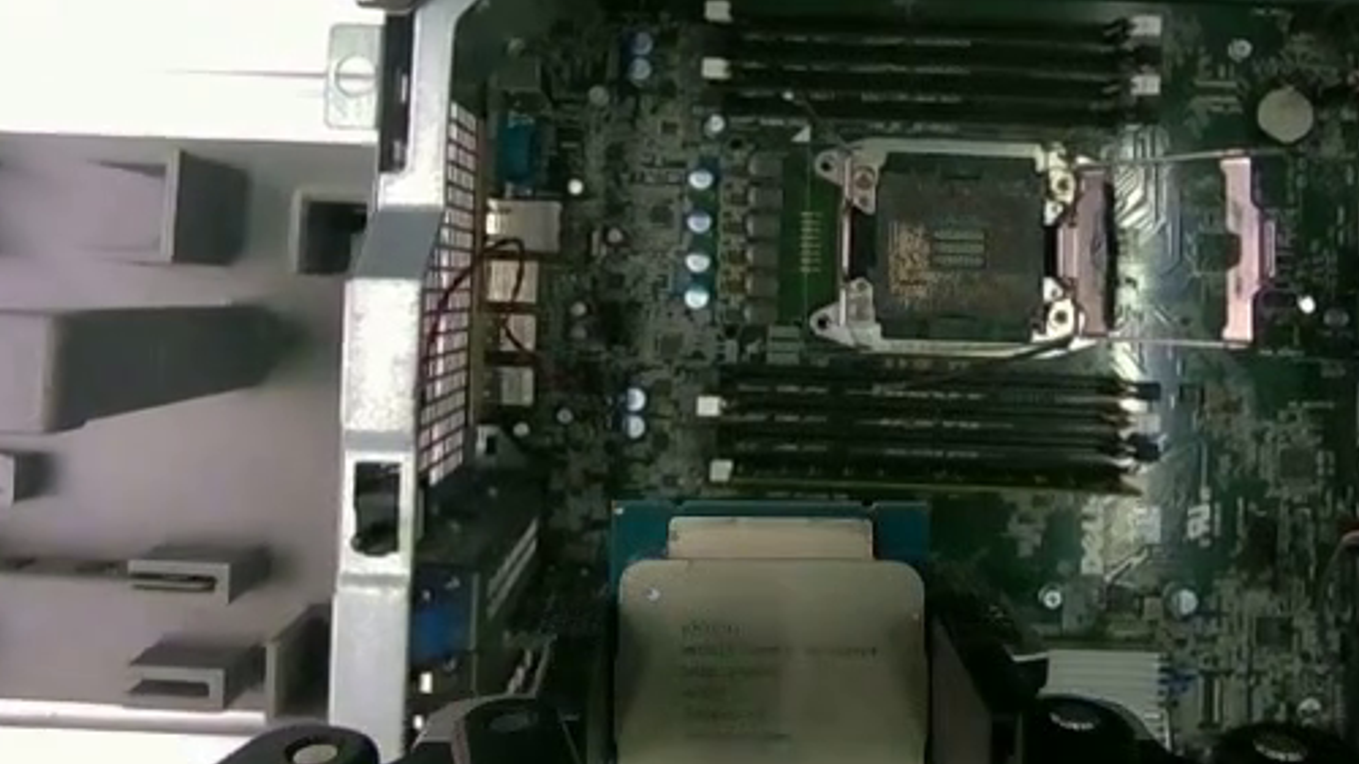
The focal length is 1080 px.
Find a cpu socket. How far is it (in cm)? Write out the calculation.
Location: (971, 246)
Opposite edges: (842, 245), (1114, 250)
Apparent size = √((1114 - 842)² + (250 - 245)²) = 272 px
Actual size ≈ 9.6 cm
Distance = focal length × actual size / apparent size = 1080 × 9.6 / 272 = 38.1 cm
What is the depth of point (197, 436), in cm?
39.2
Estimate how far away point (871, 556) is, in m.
0.148
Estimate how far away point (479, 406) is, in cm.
35.5
